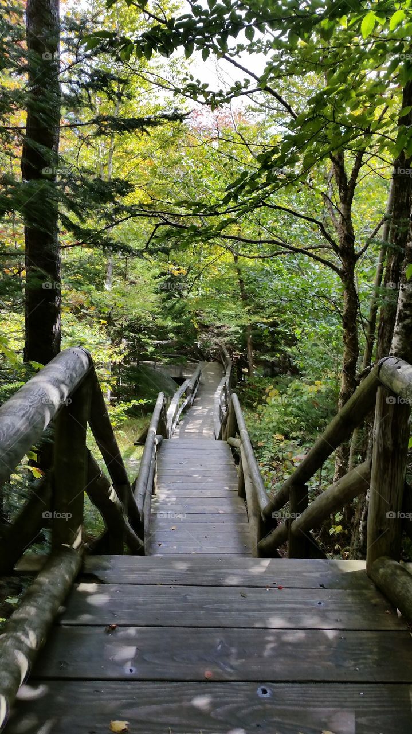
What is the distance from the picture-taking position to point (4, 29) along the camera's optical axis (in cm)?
408

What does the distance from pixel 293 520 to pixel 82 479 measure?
1.77 metres

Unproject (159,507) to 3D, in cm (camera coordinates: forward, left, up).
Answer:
(522, 56, -170)

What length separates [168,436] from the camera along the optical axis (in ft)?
30.5

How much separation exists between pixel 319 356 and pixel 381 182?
3.57 metres

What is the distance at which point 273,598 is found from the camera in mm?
1980

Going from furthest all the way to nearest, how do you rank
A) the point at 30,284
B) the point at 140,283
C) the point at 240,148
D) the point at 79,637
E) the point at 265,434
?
the point at 140,283 → the point at 265,434 → the point at 240,148 → the point at 30,284 → the point at 79,637

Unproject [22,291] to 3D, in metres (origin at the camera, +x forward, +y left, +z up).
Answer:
(5.08, 2.16, 0.89)

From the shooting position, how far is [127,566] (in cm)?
226

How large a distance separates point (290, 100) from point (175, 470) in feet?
18.3

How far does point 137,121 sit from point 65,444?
491cm

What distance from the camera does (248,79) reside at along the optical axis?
12.6ft

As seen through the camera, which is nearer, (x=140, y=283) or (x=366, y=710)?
(x=366, y=710)

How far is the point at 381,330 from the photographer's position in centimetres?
423

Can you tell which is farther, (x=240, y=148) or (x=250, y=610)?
(x=240, y=148)

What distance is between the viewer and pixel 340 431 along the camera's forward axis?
2.52 m

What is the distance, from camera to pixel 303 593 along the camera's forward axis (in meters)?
2.04

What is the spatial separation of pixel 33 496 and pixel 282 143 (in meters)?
2.56

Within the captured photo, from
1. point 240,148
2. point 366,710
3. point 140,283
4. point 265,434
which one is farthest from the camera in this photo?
point 140,283

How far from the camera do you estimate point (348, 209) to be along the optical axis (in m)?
4.55

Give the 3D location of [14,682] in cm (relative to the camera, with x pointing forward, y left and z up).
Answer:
(126, 56, -93)

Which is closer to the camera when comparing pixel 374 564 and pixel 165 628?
pixel 165 628

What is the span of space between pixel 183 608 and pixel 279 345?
14.8 m
